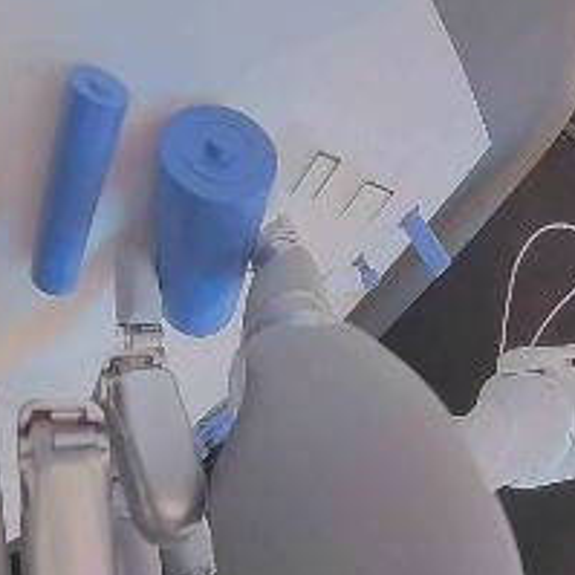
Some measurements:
### Give a pixel on a thinner blue peg, and its distance along the optical axis in inches.
[79, 183], 3.1 inches

### Measure the point at [391, 244] to the point at [171, 137], straight line. I need it in inches.
10.1 inches

